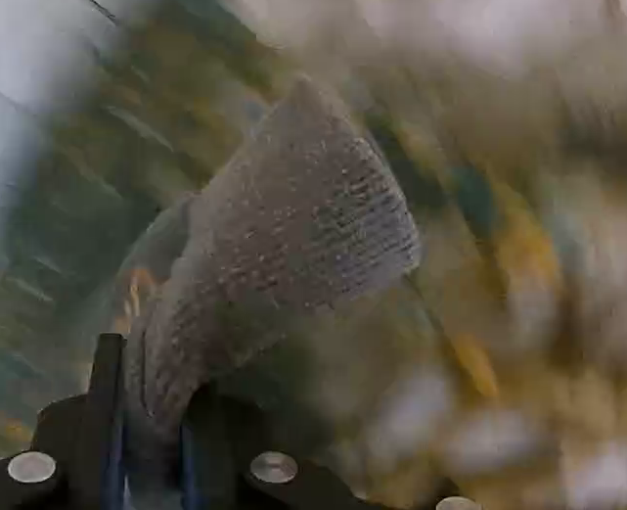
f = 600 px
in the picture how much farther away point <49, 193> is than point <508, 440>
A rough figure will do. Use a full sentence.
Along the depth axis, point <49, 193> lies beyond point <508, 440> by 14cm.

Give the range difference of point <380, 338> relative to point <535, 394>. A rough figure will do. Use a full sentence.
Point <380, 338> is more remote from the camera than point <535, 394> by 3cm.

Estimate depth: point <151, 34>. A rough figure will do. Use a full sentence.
From the lens, point <151, 34> is about 30cm away.

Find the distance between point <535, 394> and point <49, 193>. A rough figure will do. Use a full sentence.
The 3D distance between point <535, 394> and point <49, 193> comes to 28cm.

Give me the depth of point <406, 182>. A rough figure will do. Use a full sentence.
By my estimate, point <406, 182> is 21cm from the camera.

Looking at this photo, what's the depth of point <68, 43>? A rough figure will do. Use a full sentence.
The distance between the lens and point <68, 43> is 32cm.

